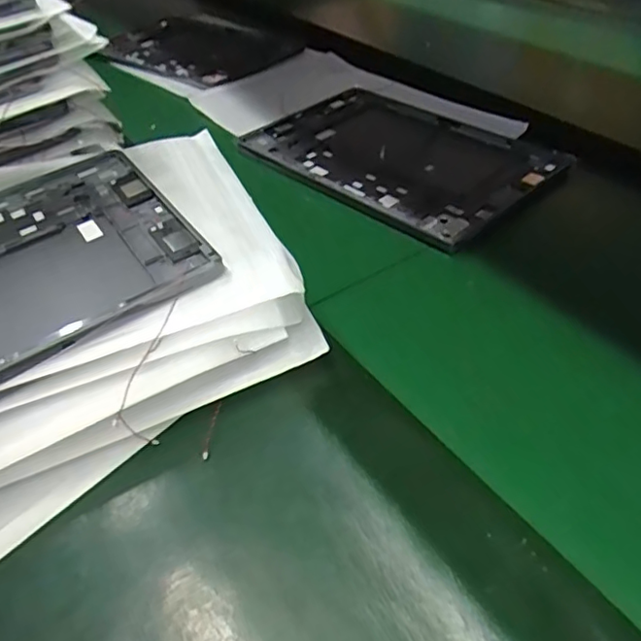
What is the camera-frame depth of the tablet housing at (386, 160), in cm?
53.0
